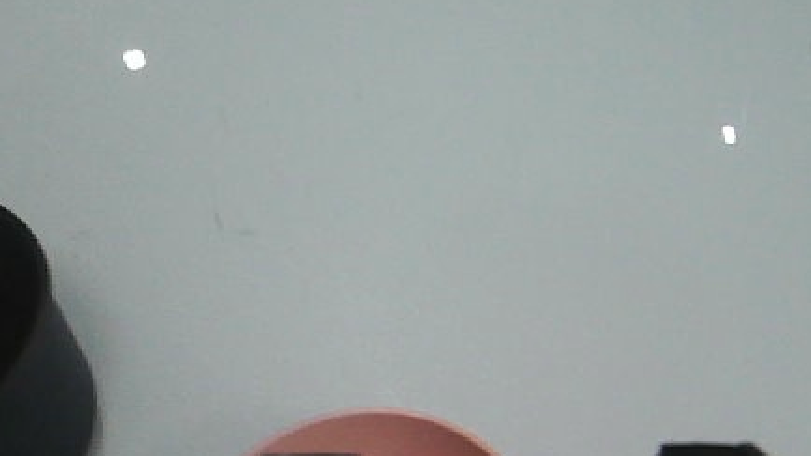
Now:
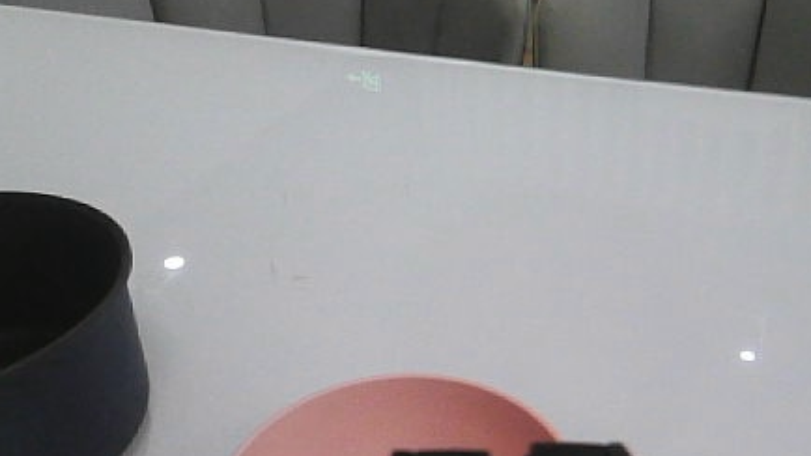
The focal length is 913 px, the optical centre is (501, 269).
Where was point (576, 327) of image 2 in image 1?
[546, 286]
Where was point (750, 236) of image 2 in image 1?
[733, 153]
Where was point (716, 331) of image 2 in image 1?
[694, 285]
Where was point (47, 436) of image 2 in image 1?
out of view
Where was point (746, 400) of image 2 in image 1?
[724, 375]
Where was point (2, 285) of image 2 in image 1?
out of view
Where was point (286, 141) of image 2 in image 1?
[218, 34]
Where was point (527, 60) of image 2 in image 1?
out of view
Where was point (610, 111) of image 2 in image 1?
out of view
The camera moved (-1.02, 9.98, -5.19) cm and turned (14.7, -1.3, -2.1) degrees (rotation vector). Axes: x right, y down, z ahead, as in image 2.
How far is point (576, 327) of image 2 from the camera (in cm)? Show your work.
Same point in image 1: (546, 286)
Lens distortion: small
Without the rotation = (546, 286) rotated by (-14.7, 1.3, 2.1) degrees = (564, 529)
Parallax in y = 529 - 327 = 202 px
Pixels from centre = 529 - 269 = 260 px
Depth = (focal length * move down - pixels from centre * move ahead) / parallax = (913 * 9.98 - 260 * (-5.19)) / 202 = (9111.74 - (-1349.4)) / 202 = 10461.14 / 202 = 51.8 cm
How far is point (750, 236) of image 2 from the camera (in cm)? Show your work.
Same point in image 1: (733, 153)
Lens distortion: small
Without the rotation = (733, 153) rotated by (-14.7, 1.3, 2.1) degrees = (755, 398)
Parallax in y = 398 - 236 = 162 px
Pixels from centre = 398 - 269 = 129 px
Depth = (focal length * move down - pixels from centre * move ahead) / parallax = (913 * 9.98 - 129 * (-5.19)) / 162 = (9111.74 - (-669.51)) / 162 = 9781.25 / 162 = 60.4 cm
